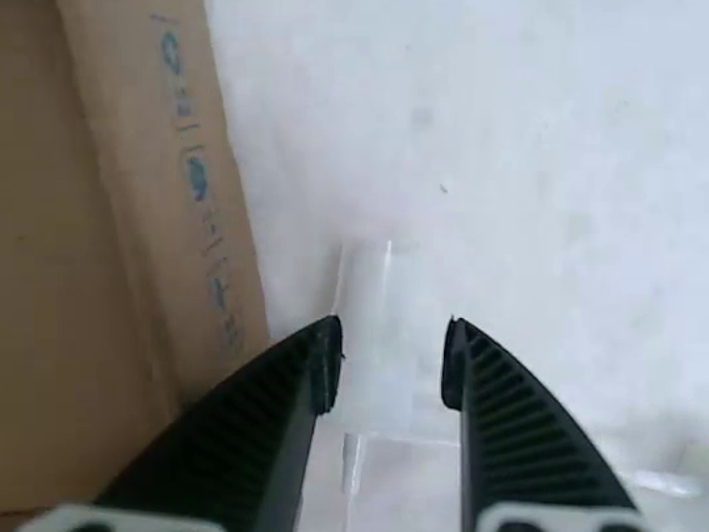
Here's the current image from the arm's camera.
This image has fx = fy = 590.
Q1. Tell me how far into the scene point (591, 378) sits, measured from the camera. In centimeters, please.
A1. It's roughly 15.3 centimeters from the lens.

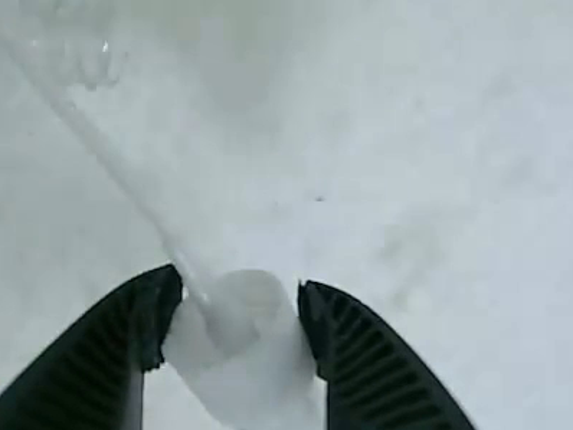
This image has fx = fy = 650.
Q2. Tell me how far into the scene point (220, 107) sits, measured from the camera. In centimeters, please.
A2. It's roughly 17.3 centimeters from the lens.

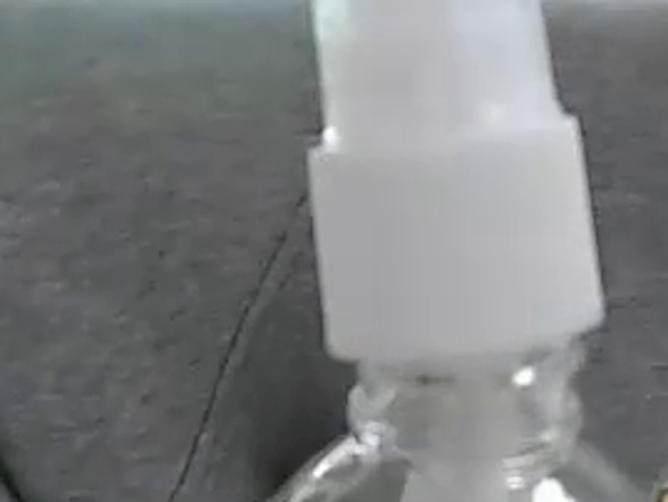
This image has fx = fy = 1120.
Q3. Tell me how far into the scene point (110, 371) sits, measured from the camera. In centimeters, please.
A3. It's roughly 41.4 centimeters from the lens.

